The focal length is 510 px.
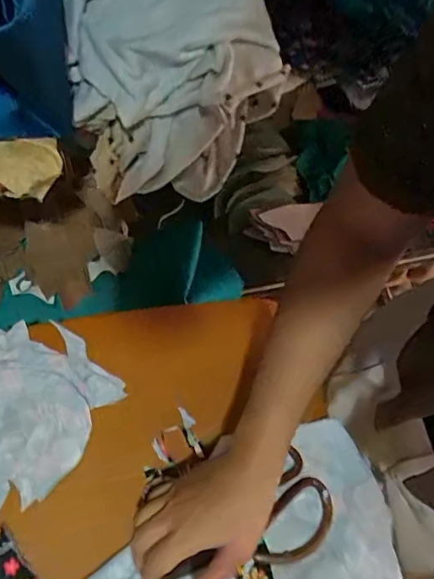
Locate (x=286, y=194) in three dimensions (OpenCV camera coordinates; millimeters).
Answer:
(95, -132, 743)

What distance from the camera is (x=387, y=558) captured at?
0.454 meters

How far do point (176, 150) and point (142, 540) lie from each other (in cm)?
33.5

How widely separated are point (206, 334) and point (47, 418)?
0.181 metres

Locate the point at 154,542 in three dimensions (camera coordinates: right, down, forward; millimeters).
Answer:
(-48, 193, 376)

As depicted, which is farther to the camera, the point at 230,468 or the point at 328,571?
the point at 328,571

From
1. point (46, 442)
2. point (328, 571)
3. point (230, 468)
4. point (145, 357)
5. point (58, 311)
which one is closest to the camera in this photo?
point (230, 468)

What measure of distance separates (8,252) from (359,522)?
523mm

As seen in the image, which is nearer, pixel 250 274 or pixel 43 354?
pixel 43 354

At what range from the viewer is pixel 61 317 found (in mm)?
642

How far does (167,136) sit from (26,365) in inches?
10.37

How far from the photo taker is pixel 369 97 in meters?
0.527

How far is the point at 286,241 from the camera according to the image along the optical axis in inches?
27.30

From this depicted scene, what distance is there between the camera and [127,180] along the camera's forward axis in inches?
19.06

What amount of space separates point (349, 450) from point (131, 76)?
40.1 centimetres

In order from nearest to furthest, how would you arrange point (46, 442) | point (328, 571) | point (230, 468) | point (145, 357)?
point (230, 468) < point (328, 571) < point (46, 442) < point (145, 357)

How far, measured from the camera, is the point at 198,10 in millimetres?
416

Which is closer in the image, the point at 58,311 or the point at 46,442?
the point at 46,442

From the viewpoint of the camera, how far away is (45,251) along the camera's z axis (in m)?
0.665

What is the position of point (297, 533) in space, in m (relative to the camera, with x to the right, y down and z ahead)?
(0.070, 0.216, 0.450)

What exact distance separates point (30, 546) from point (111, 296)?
32.6cm

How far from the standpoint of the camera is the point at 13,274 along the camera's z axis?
661 millimetres

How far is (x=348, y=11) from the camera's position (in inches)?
18.95
